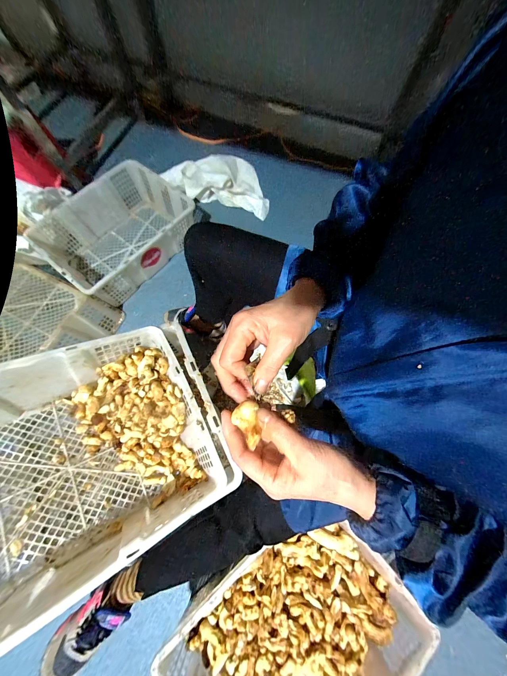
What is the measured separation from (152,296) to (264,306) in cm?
75.2

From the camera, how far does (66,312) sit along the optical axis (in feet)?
2.228

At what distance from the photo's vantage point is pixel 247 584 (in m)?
0.561

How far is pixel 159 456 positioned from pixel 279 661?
50.4cm

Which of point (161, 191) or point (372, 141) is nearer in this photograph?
point (372, 141)

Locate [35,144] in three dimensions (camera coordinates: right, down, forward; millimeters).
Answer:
(-715, -633, 776)

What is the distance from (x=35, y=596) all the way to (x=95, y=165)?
1621 millimetres

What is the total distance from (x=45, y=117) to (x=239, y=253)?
130.3cm

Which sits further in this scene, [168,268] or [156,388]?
[168,268]

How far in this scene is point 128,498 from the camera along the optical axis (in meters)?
0.477

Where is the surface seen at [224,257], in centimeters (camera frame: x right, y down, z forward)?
(-5.6, -15.6, 45.8)

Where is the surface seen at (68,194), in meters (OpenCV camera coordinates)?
(-0.709, -0.551, 0.906)

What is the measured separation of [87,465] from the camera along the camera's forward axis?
0.479 m

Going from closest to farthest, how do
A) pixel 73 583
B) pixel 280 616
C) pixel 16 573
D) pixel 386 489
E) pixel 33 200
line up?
pixel 386 489
pixel 73 583
pixel 16 573
pixel 280 616
pixel 33 200

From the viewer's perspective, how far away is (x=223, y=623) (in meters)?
0.545

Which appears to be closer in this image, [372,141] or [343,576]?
[343,576]

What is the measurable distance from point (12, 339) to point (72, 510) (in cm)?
49.9

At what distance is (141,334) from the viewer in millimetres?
493

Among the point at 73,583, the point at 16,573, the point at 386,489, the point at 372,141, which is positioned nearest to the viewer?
the point at 386,489

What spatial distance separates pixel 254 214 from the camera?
1.026 metres

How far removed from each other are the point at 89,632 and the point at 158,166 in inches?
70.03

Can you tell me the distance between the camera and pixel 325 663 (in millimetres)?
497

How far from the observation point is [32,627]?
0.276 m
